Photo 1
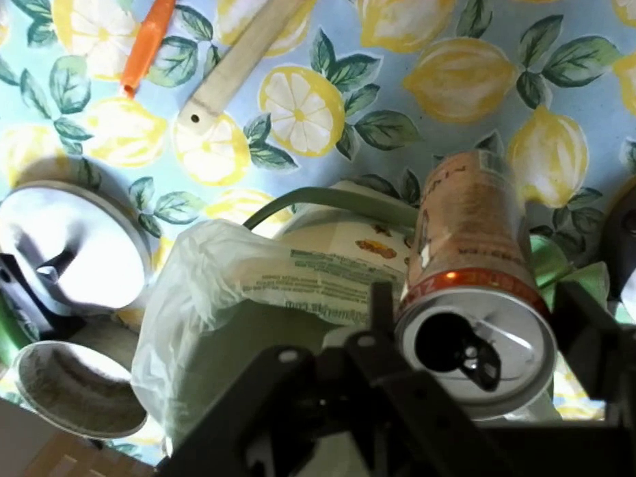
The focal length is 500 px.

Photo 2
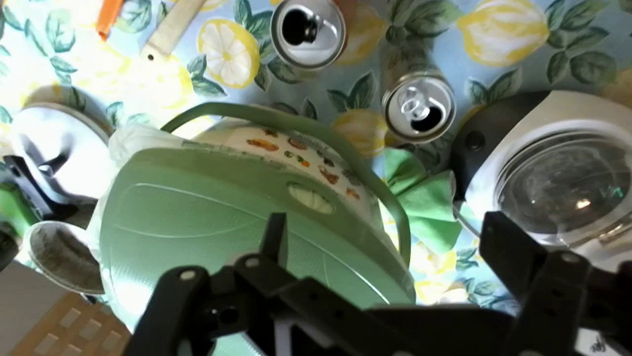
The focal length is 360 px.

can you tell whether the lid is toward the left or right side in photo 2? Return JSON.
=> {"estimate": "right"}
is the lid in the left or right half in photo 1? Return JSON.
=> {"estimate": "left"}
